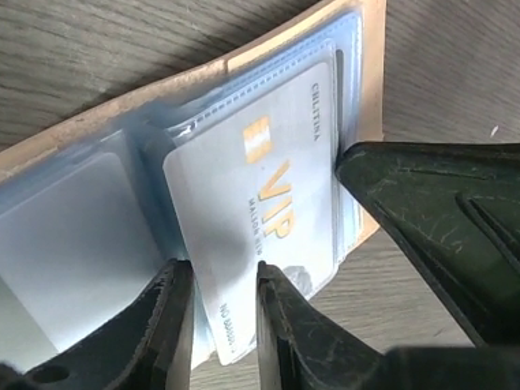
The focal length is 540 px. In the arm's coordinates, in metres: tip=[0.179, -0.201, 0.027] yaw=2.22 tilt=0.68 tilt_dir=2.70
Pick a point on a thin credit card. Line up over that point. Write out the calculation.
Thin credit card: at (250, 183)
Where the gripper would land: (216, 270)
Error right in the image ≈ 0.012 m
Error up in the image ≈ 0.025 m
Image right, in the arm's axes = (cos(yaw), sin(yaw)) = (cos(2.22), sin(2.22)) = (-0.605, 0.797)
Image up, in the arm's axes = (-sin(yaw), cos(yaw)) = (-0.797, -0.605)
Move = error right × image right + error up × image up = 0.012 × (-0.605, 0.797) + 0.025 × (-0.797, -0.605) = (-0.027, -0.006) m
Target = tip + move = (0.179, -0.201) + (-0.027, -0.006) = (0.152, -0.207) m
Length of the move = √((-0.027)² + (-0.006)²) = 0.028 m
Lined up before the move (within 0.02 m)? 0.028 ≥ 0.02, so no
